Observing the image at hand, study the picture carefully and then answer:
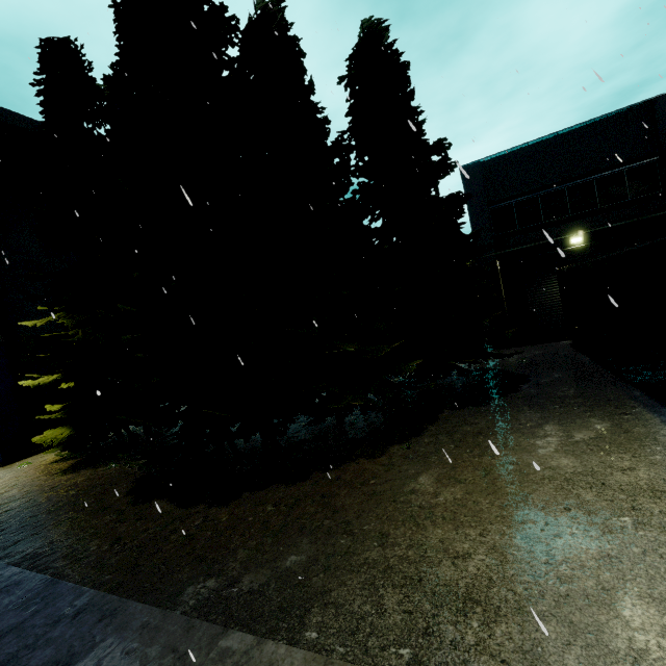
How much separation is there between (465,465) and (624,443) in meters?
2.83

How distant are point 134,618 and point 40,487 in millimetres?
9068

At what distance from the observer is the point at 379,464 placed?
7168 millimetres

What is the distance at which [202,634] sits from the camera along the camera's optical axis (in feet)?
11.8

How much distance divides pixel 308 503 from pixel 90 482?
7634 millimetres

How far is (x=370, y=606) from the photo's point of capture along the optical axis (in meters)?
3.72

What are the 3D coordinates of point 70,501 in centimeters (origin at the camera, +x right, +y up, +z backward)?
(-677, -433, -858)

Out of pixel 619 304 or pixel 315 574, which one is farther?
pixel 619 304

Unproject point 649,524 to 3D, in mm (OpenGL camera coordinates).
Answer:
(3884, -2354, -4082)

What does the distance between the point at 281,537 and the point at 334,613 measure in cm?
179

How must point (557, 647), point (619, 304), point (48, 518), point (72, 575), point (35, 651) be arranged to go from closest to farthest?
point (557, 647) < point (35, 651) < point (72, 575) < point (48, 518) < point (619, 304)

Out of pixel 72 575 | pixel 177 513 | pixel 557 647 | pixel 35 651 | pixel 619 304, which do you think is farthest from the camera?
pixel 619 304

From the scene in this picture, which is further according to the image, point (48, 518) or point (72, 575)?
point (48, 518)

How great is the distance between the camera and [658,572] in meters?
3.44

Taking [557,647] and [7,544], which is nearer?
[557,647]

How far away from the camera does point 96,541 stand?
630 centimetres

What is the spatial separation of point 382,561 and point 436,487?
1913 mm

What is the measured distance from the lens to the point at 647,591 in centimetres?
327

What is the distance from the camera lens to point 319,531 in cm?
526

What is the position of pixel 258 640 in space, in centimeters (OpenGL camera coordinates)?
(-76, -313, -339)

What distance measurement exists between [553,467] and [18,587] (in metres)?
8.77

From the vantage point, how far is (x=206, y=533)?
5.84 meters

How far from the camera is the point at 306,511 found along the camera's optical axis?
5.90m
